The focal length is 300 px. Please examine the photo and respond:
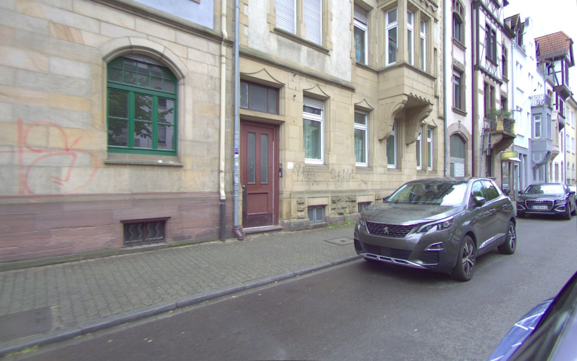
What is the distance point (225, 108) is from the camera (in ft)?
23.2

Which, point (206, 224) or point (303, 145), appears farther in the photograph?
point (303, 145)

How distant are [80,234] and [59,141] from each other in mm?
1560

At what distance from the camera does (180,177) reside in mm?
6359

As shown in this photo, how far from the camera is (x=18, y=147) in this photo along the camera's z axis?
15.5 ft

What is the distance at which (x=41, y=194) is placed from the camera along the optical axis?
16.1ft

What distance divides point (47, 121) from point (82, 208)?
1.48 meters

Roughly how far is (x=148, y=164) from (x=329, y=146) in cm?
545

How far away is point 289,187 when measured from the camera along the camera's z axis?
328 inches

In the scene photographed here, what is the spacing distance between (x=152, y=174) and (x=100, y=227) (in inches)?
51.0

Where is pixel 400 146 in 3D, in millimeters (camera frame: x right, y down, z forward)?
(4747, -1204, 12269)

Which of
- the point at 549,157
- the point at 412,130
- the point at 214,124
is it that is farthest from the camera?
the point at 549,157

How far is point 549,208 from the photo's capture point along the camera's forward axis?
488 inches

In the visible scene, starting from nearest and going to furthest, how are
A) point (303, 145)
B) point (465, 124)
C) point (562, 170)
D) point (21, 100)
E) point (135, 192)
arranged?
1. point (21, 100)
2. point (135, 192)
3. point (303, 145)
4. point (465, 124)
5. point (562, 170)

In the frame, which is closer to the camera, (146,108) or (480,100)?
(146,108)

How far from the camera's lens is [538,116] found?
1083 inches

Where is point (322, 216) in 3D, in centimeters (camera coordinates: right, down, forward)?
(116, 116, 927)

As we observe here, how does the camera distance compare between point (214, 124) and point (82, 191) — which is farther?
point (214, 124)

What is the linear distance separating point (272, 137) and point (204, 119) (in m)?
2.15

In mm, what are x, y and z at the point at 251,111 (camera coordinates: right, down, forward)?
(-824, -1581, 7532)

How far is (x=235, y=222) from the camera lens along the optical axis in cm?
701

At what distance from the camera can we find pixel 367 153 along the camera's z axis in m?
11.1

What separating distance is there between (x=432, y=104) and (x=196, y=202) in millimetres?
9851
